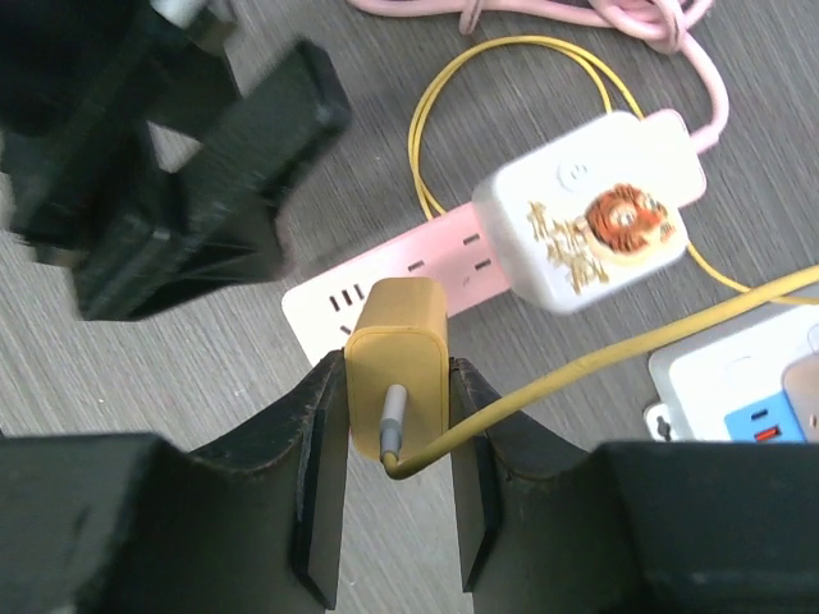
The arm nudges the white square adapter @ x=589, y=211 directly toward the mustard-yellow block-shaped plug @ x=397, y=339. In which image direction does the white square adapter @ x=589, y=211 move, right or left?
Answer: Left
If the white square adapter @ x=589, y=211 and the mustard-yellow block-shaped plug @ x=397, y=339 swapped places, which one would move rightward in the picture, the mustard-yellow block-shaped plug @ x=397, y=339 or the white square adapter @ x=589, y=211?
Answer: The mustard-yellow block-shaped plug
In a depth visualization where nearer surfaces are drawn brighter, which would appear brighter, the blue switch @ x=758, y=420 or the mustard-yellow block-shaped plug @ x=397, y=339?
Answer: The mustard-yellow block-shaped plug
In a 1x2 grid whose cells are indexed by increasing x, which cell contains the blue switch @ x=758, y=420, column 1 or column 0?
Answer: Column 1
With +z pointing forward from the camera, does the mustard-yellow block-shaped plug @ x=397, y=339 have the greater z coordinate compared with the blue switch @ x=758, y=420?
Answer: No
